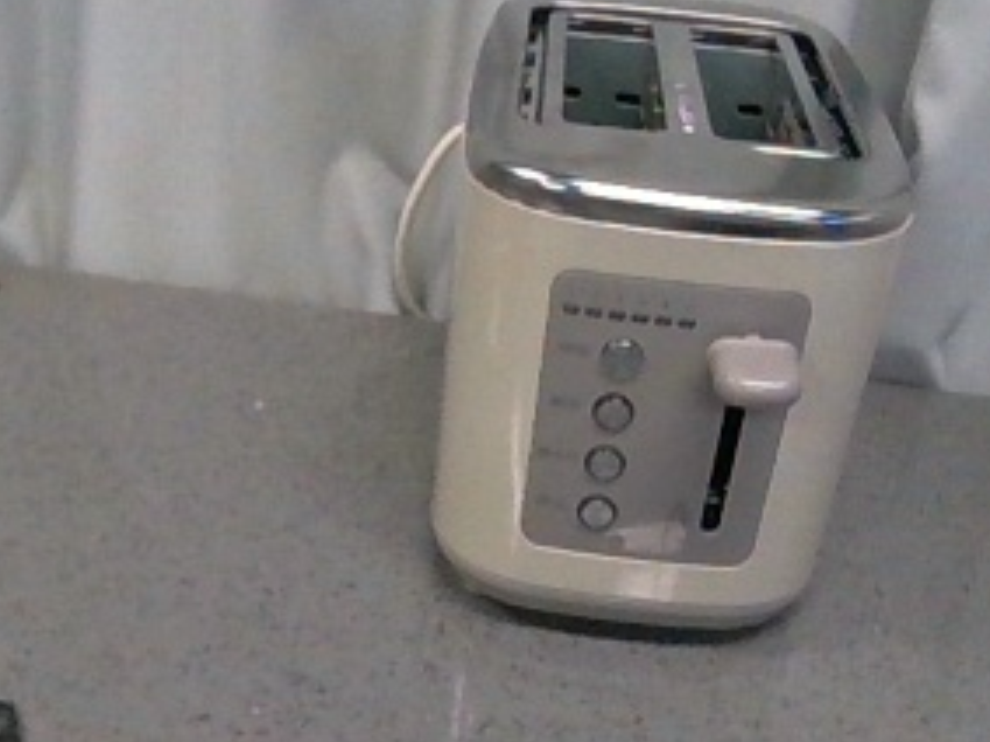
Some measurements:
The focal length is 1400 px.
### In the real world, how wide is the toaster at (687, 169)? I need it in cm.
It measures about 14.1 centimetres.

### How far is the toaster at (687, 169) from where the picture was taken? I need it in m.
Its depth is about 0.447 metres.

